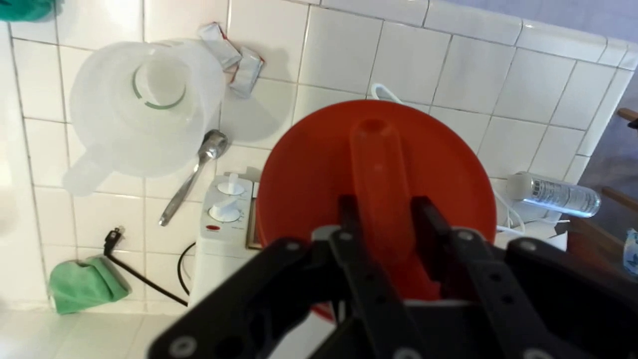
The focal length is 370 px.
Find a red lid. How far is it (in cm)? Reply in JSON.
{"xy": [371, 150], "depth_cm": 17.2}
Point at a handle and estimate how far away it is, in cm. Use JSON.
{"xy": [182, 192], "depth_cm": 61.1}
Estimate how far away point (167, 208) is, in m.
0.620
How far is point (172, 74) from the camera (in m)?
0.513
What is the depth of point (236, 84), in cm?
54.7
